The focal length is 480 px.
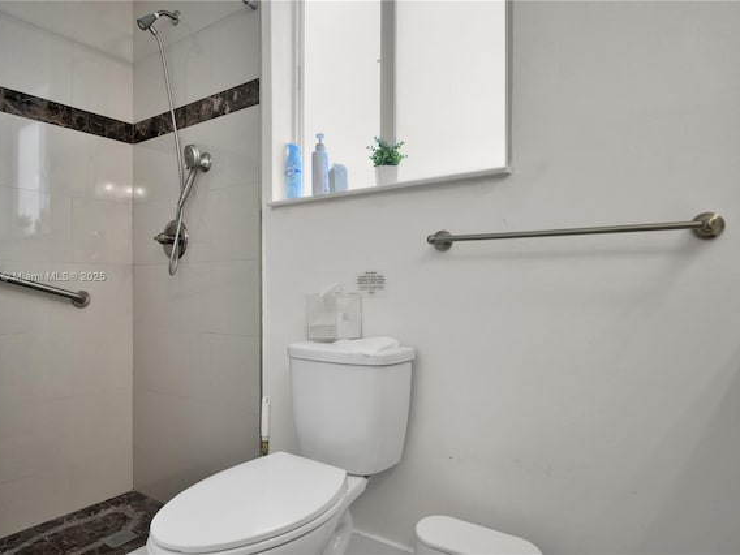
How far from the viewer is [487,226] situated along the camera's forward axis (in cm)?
126

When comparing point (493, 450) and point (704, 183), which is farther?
point (493, 450)

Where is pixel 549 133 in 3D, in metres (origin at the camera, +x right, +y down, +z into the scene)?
(0.44, -0.35, 1.19)

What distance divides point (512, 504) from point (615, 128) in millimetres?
948

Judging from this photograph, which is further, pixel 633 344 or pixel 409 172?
pixel 409 172

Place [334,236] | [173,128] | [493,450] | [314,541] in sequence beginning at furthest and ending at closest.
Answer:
[173,128] > [334,236] > [493,450] > [314,541]

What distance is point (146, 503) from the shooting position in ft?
6.46

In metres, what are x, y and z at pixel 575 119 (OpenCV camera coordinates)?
(0.49, -0.38, 1.16)

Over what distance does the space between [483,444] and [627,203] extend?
0.69m

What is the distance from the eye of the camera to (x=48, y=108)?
6.05 ft

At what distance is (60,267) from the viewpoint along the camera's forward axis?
188cm

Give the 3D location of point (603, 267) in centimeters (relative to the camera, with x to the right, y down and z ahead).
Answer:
(54, -2, 112)

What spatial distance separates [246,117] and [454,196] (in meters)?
0.89

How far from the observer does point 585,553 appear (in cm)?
114

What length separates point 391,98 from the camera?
1619mm

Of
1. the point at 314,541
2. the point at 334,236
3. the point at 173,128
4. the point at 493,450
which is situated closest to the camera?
the point at 314,541

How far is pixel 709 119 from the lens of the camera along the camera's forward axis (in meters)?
1.03

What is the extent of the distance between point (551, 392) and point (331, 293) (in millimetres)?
694

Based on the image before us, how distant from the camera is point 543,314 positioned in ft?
3.90

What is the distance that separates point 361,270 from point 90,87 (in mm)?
1476

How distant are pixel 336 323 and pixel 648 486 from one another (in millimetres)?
885

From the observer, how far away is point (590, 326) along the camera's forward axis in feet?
3.72

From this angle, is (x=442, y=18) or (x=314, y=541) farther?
(x=442, y=18)
